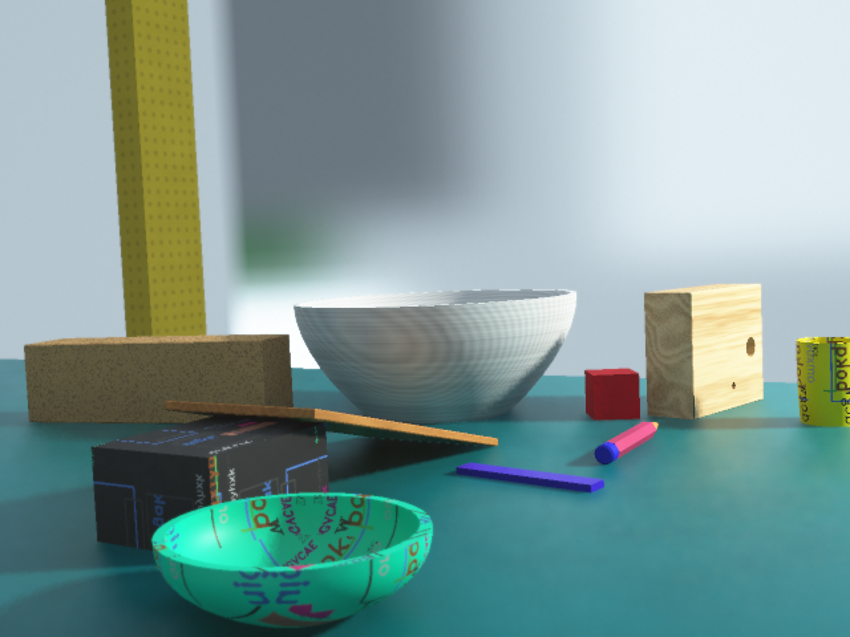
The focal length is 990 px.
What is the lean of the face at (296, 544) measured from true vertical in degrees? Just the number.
49
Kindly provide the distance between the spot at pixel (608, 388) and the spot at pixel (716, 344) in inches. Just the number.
2.8
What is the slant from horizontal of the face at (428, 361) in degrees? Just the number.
61
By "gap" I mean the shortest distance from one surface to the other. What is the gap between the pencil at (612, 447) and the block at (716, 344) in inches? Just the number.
1.7
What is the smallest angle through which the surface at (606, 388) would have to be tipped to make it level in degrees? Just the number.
90
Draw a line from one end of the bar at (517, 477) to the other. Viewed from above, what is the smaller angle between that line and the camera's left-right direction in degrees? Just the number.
37
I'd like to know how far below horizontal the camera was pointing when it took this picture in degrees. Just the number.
4
